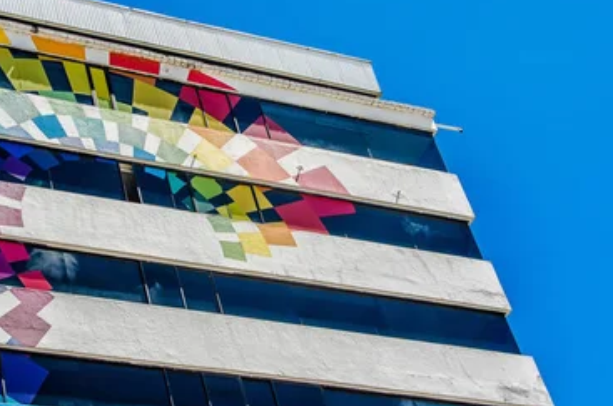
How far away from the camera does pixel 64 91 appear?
29.1m

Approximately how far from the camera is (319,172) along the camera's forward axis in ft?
103

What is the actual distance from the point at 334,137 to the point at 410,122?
2.31 m

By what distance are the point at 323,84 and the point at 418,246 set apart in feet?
17.6

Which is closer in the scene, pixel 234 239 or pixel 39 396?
pixel 39 396

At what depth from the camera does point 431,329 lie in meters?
29.8

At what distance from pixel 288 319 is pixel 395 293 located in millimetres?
2734

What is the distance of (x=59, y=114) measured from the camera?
2848 centimetres

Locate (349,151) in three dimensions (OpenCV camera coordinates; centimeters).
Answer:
(94, -113, 3261)

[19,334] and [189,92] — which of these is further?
[189,92]

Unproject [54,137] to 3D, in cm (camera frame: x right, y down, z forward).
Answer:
(-473, -122, 2795)

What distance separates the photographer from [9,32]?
29137mm

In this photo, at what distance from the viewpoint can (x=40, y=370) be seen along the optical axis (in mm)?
24196

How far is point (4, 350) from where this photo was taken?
2407 centimetres

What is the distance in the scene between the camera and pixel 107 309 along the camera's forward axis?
84.1 feet

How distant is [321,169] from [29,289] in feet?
27.0

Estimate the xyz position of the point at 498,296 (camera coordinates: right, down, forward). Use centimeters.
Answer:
(397, 194, 3128)

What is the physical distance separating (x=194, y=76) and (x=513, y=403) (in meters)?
9.34

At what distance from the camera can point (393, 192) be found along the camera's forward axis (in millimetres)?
32072

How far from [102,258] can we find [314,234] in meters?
4.99
